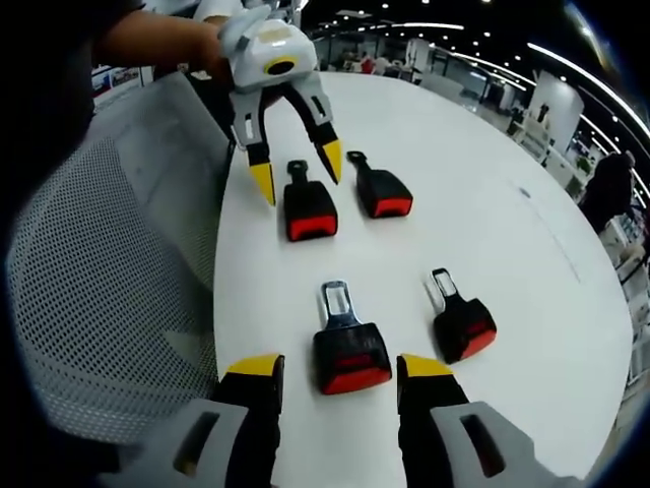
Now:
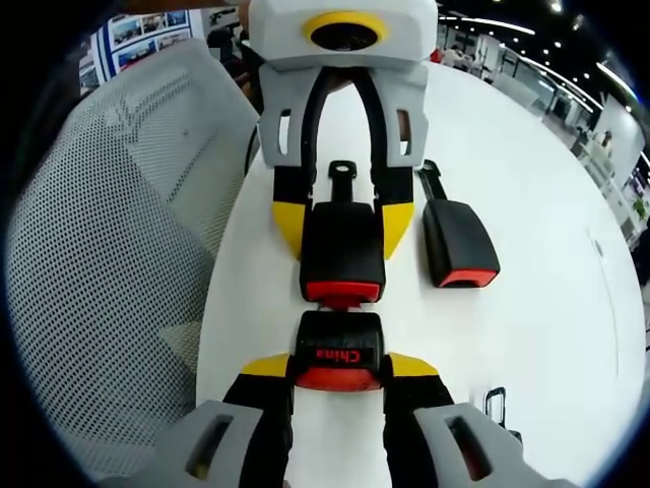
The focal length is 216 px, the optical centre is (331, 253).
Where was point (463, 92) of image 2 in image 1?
[389, 96]
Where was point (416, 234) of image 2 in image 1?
[354, 193]
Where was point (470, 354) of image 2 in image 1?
[411, 255]
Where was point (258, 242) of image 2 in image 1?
[247, 213]
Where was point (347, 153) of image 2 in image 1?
[297, 154]
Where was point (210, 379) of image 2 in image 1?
[225, 306]
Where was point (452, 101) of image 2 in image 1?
[378, 106]
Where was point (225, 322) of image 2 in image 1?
[232, 263]
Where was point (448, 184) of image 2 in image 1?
[373, 163]
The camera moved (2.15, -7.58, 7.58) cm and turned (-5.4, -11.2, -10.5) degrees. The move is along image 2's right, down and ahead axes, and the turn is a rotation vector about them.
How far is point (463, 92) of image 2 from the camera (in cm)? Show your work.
In image 1: (389, 96)
Lens distortion: too large to triangulate
Estimated depth ≈ 49.6 cm
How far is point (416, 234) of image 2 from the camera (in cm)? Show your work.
In image 1: (354, 193)
Lens distortion: small
Without the rotation = (354, 193) rotated by (5.4, 11.2, 10.5) degrees = (413, 177)
Shift in y = 177 - 234 = -57 px
Pixels from centre = 177 - 253 = -76 px
Depth = (focal length × move down - pixels from centre × move ahead) / shift = (216 × (-7.58) - (-76) × 7.58) / (-57) = (-1637.28 - (-576.08)) / (-57) = -1061.2 / (-57) = 18.6 cm
